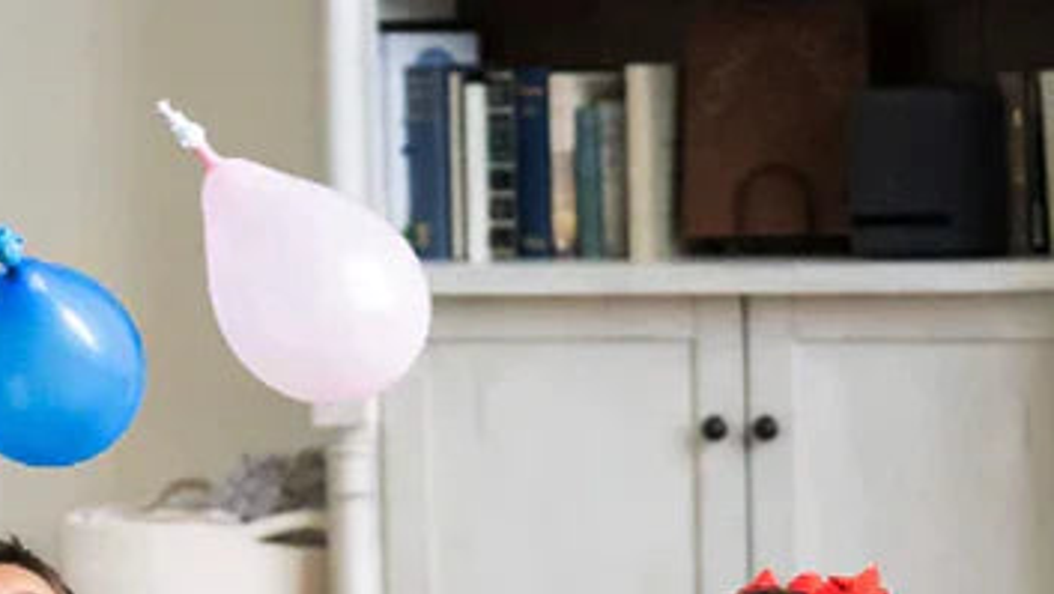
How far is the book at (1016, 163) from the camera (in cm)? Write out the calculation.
Endpoints: (1016, 71), (1027, 255)
Real size ≈ 20.3 cm
Apparent size = √((1027 - 1016)² + (255 - 71)²) = 184 px
Focal length ≈ 3440 px
Depth = focal length · real size / apparent size = 3440 · 20.3 / 184 = 379.5 cm
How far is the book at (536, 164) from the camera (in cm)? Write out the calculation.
Endpoints: (531, 70), (536, 258)
Real size ≈ 22.0 cm
Apparent size = √((536 - 531)² + (258 - 70)²) = 188 px
Depth = focal length · real size / apparent size = 3440 · 22.0 / 188 = 402.6 cm
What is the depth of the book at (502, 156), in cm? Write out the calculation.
Endpoints: (501, 75), (504, 259)
Real size ≈ 21.6 cm
Apparent size = √((504 - 501)² + (259 - 75)²) = 184 px
Depth = focal length · real size / apparent size = 3440 · 21.6 / 184 = 403.8 cm
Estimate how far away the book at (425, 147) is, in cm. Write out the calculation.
Endpoints: (429, 58), (428, 260)
Real size ≈ 23.9 cm
Apparent size = √((429 - 428)² + (260 - 58)²) = 202 px
Depth = focal length · real size / apparent size = 3440 · 23.9 / 202 = 407.0 cm
